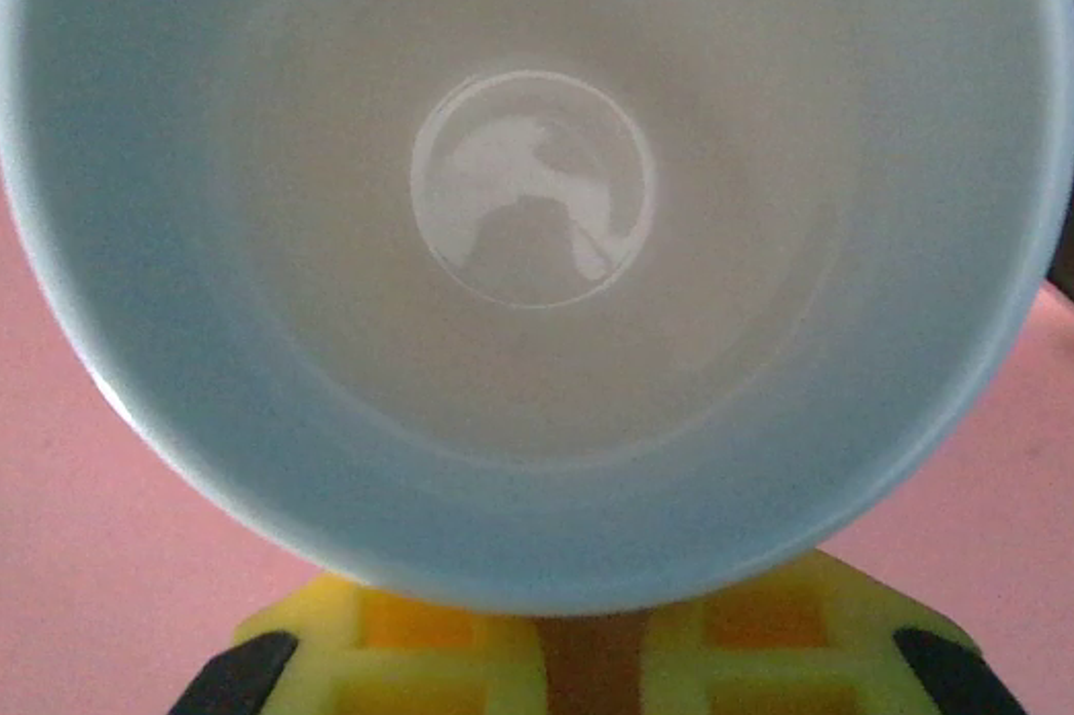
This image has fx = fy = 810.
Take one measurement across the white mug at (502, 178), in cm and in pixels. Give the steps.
Real span ≈ 7.5 cm
Endpoints: (7, 178), (1068, 178)
Apparent span = 1068 - 7 = 1061 px
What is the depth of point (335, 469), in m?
0.07
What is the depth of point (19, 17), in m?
0.06
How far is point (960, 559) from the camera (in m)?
0.18
